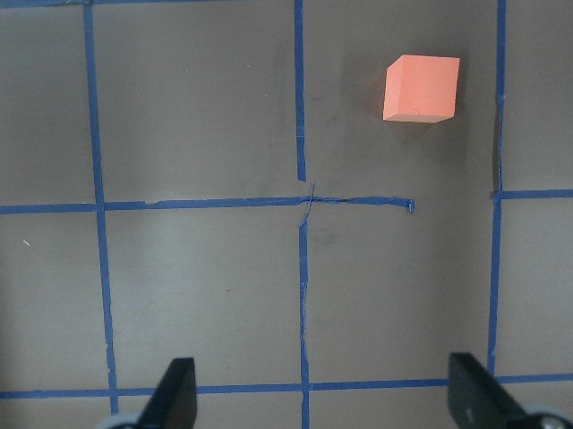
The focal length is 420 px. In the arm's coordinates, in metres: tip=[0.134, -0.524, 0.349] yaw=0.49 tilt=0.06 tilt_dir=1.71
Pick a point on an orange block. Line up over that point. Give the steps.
Orange block: at (421, 82)
Where the gripper would land: (294, 250)
Offset right in the picture ~ 0.132 m
Offset up in the picture ~ 0.181 m
Picture right, in the arm's axes = (cos(yaw), sin(yaw)) = (cos(0.49), sin(0.49)) = (0.882, 0.471)
Picture up, in the arm's axes = (-sin(yaw), cos(yaw)) = (-0.471, 0.882)
Move = offset right * picture right + offset up * picture up = 0.132 * (0.882, 0.471) + 0.181 * (-0.471, 0.882) = (0.031, 0.222) m
Target = tip + move = (0.134, -0.524) + (0.031, 0.222) = (0.165, -0.302) m
Distance to move = sqrt(0.031**2 + 0.222**2) = 0.224 m
Lined up to begin with (within 0.02 m)? 0.224 >= 0.02, so no
